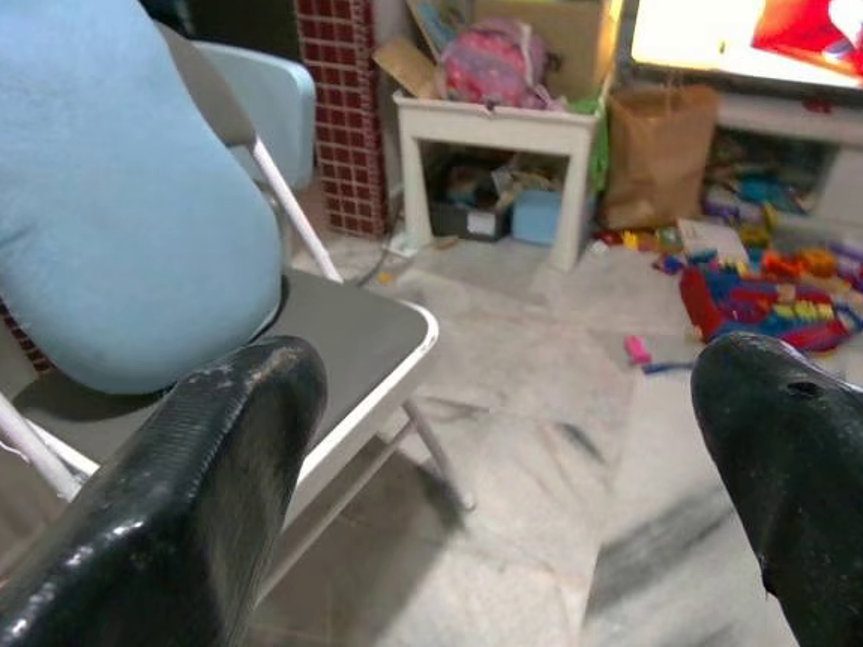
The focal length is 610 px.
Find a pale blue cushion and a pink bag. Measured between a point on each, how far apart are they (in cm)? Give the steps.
Pale blue cushion: at (132, 252), depth ~ 63.1 cm
Pink bag: at (493, 65), depth ~ 136.2 cm
Offset in the image plane ~ 65.8 cm
Depth offset = 136.2 - 63.1 = 73.1 cm
Total distance = sqrt(offset in the image plane**2 + depth offset**2) = sqrt(65.8**2 + 73.1**2) = 98.4 cm
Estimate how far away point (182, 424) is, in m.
0.066
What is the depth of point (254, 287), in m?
0.745
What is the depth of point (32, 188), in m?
0.571
